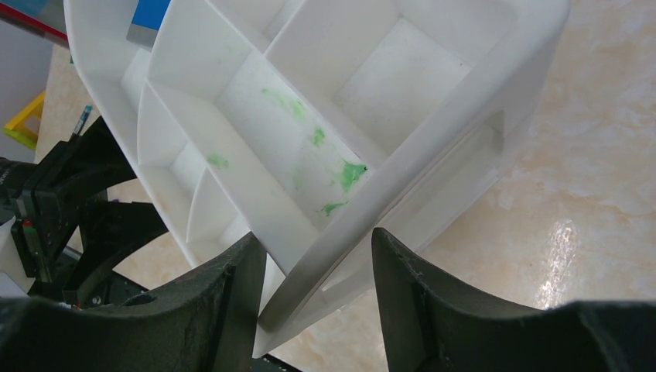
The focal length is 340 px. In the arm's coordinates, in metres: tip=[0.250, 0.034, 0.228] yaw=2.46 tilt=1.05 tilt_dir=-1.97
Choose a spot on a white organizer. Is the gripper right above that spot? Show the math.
White organizer: pixel (343, 73)
Spot straight below the gripper: (416, 230)
Offset right in the image ~ 0.003 m
Offset up in the image ~ 0.084 m
Image right, in the arm's axes = (cos(yaw), sin(yaw)) = (cos(2.46), sin(2.46)) = (-0.777, 0.630)
Image up, in the arm's axes = (-sin(yaw), cos(yaw)) = (-0.630, -0.777)
Move = offset right * image right + offset up * image up = 0.003 * (-0.777, 0.630) + 0.084 * (-0.630, -0.777) = (-0.055, -0.063) m
Goal = tip + move = (0.250, 0.034) + (-0.055, -0.063) = (0.195, -0.029) m
Distance to move = sqrt((-0.055)**2 + (-0.063)**2) = 0.084 m
Lined up (within 0.02 m)? 0.084 >= 0.02, so no
